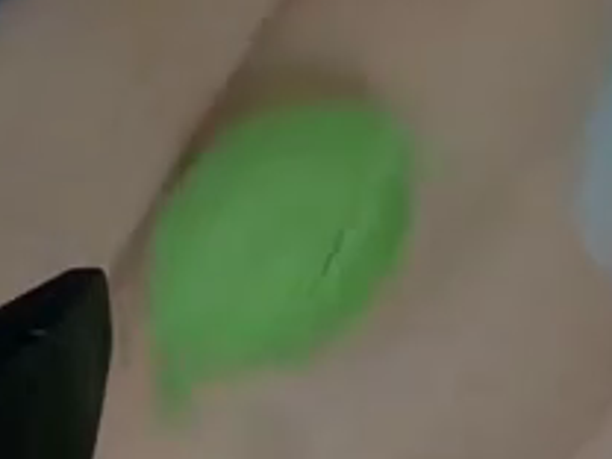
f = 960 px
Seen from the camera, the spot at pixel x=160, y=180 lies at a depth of 9 in.
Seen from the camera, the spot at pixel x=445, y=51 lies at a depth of 9 in.
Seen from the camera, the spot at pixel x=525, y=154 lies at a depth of 9 in.
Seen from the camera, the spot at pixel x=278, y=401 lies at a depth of 10 in.
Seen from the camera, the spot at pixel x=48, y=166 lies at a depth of 9 in.
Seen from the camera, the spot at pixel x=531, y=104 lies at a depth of 9 in.
